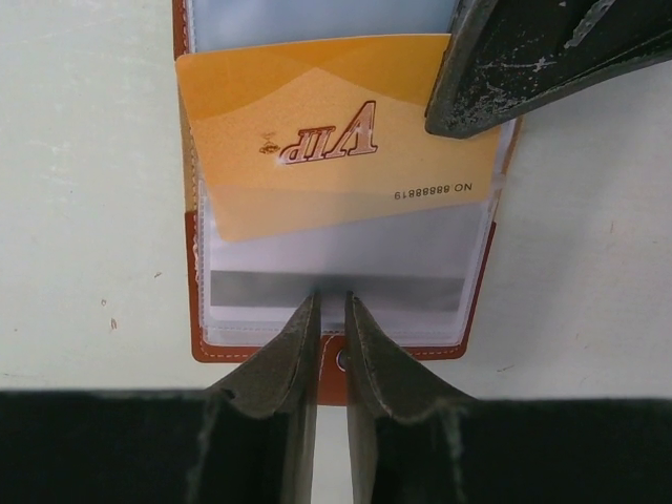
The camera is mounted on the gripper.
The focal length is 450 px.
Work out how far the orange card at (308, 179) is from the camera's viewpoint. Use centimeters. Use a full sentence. The orange card at (308, 179) has a depth from the camera of 13.2 cm.
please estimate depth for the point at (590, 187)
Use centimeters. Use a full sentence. In this image, the depth of the point at (590, 187) is roughly 16.1 cm.
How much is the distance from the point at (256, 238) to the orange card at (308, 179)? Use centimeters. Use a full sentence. The point at (256, 238) and the orange card at (308, 179) are 2.5 cm apart.
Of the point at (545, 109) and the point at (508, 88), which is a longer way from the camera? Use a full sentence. Of the point at (545, 109) and the point at (508, 88), the one sitting further away is the point at (545, 109).
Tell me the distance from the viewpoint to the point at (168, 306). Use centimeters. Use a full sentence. The camera is separated from the point at (168, 306) by 15.6 cm.
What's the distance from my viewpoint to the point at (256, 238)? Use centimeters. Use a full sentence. From the lens, the point at (256, 238) is about 14.0 cm away.
